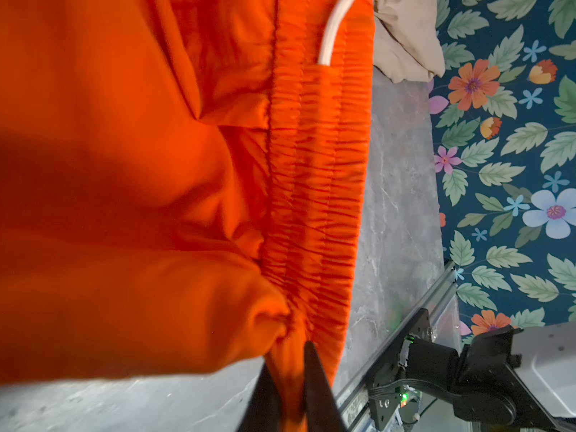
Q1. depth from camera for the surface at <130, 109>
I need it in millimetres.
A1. 120 millimetres

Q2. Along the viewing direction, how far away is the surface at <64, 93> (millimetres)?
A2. 109 millimetres

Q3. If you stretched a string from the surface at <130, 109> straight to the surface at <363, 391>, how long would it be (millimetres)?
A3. 342 millimetres

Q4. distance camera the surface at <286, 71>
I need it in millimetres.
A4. 117 millimetres

